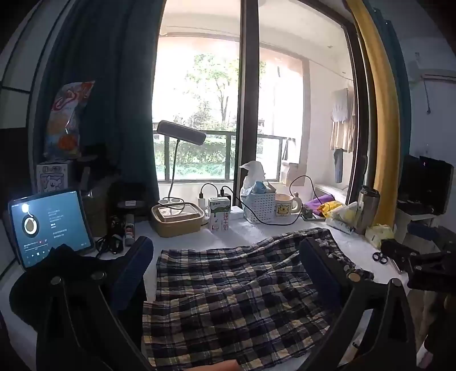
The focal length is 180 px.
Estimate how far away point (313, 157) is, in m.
2.210
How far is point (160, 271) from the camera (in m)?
0.340
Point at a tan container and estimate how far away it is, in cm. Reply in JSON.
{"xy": [179, 227], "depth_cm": 50.6}
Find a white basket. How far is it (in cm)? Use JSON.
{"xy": [262, 204], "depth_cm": 61.0}
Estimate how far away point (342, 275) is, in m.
0.065
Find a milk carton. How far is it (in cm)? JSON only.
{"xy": [219, 205], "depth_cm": 54.8}
